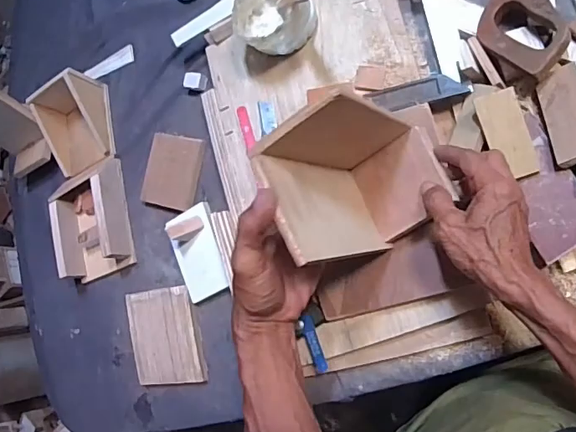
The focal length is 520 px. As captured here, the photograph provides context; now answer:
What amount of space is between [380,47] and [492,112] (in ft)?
0.501

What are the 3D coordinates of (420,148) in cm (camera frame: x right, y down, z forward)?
(11.9, -6.1, 45.2)

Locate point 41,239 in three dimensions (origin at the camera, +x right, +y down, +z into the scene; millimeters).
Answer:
(-419, 38, 791)

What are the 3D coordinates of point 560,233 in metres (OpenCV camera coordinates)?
(0.257, 0.018, 0.439)

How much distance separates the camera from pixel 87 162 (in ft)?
2.429

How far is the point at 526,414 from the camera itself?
37.7 centimetres

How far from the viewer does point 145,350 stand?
0.660 metres

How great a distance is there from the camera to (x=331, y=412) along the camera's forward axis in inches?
54.49

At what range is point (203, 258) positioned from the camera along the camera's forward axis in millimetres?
628

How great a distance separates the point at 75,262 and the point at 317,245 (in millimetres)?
490

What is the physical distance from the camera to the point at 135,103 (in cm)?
72.5

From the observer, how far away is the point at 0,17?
2.591m

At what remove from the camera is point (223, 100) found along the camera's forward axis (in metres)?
0.613

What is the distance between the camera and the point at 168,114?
0.689 m
